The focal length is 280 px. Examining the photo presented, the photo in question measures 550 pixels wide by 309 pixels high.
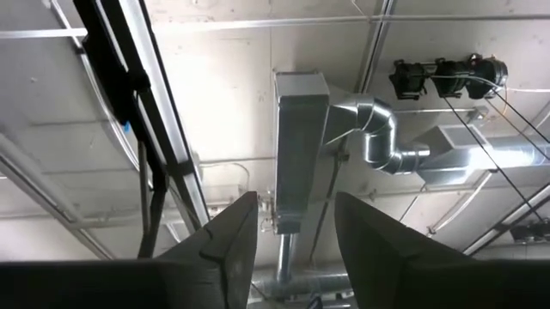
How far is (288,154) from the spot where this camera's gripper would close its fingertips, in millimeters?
1505

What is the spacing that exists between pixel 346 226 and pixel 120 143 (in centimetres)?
209.4

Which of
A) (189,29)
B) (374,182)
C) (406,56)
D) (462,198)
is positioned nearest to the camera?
(189,29)

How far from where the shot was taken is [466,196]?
2.691m

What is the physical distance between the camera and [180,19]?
1.189 m

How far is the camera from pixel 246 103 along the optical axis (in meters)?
1.559

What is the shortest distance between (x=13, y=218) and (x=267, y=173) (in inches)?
91.15

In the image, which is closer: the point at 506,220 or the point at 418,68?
the point at 418,68

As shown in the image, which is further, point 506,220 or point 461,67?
point 506,220

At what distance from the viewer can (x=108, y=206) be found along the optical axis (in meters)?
2.451

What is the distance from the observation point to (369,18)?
1262 mm

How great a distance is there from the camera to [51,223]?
254.8 centimetres

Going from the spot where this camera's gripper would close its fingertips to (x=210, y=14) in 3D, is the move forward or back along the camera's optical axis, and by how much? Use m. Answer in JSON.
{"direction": "forward", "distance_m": 1.074}

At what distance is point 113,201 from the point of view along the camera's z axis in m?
2.402

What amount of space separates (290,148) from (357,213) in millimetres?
1489

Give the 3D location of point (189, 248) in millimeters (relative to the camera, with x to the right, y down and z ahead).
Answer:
(-19, 21, 62)

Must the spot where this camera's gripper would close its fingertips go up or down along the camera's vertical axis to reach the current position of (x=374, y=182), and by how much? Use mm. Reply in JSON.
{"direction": "down", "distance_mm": 208}

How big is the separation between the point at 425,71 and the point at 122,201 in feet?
8.072

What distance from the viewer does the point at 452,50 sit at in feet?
4.717

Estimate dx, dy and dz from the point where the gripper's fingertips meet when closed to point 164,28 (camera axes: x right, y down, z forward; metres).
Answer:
(-0.484, -0.573, 1.097)

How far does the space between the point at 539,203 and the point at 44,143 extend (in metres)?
4.284

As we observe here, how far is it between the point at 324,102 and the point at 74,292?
136.7cm

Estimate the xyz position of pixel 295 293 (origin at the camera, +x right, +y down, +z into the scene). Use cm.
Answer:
(32.6, 204.5, 413.4)

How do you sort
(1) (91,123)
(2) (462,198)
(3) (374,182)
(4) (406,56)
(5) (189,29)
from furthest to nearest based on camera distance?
1. (2) (462,198)
2. (3) (374,182)
3. (1) (91,123)
4. (4) (406,56)
5. (5) (189,29)

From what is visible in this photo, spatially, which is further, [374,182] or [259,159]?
[374,182]

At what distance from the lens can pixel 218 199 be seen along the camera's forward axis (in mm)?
2271

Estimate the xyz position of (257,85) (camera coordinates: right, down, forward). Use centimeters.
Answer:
(-8.4, -37.3, 147.4)
